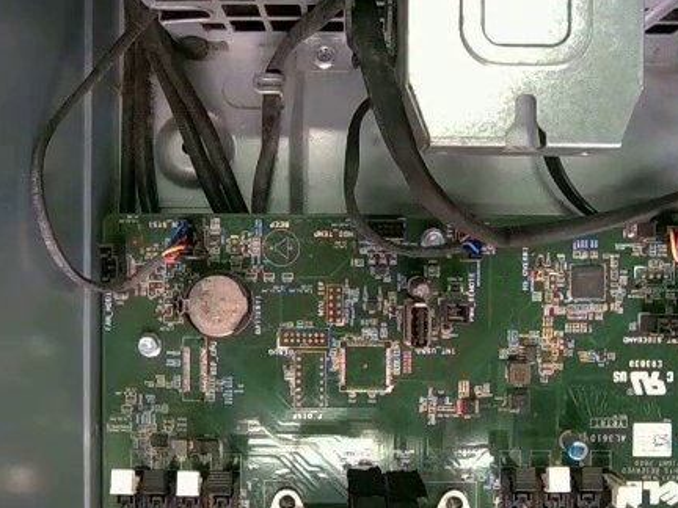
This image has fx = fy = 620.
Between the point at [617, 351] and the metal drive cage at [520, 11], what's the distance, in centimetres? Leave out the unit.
12.9
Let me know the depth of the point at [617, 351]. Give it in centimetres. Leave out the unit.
20.6
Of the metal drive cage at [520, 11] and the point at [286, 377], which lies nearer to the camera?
metal drive cage at [520, 11]
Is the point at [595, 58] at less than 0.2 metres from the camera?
yes
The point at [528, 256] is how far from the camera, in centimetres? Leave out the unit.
20.6
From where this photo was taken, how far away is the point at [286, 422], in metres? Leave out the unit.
0.208
